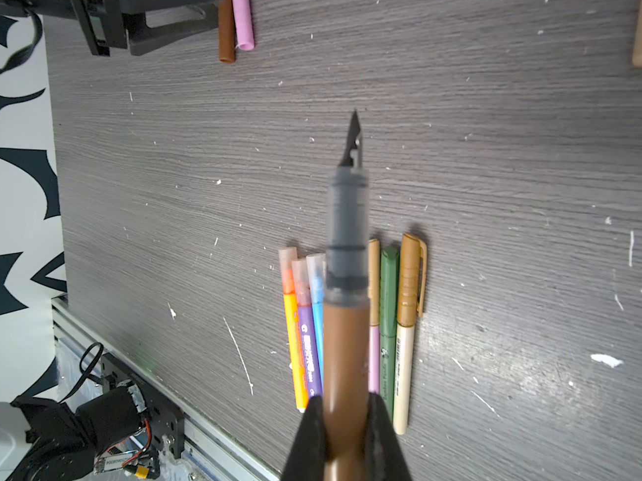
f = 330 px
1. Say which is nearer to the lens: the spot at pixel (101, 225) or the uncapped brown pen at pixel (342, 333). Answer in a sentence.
The uncapped brown pen at pixel (342, 333) sits closer.
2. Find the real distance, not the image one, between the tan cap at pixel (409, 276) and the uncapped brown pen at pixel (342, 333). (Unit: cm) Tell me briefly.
Somewhere around 15.1 cm.
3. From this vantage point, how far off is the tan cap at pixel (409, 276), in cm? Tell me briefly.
Estimated at 21.7 cm.
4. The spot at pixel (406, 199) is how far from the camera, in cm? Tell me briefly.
Depth: 22.1 cm.
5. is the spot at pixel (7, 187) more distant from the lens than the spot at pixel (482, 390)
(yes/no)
Yes.
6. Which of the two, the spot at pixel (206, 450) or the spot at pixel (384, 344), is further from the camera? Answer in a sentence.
The spot at pixel (206, 450) is further.
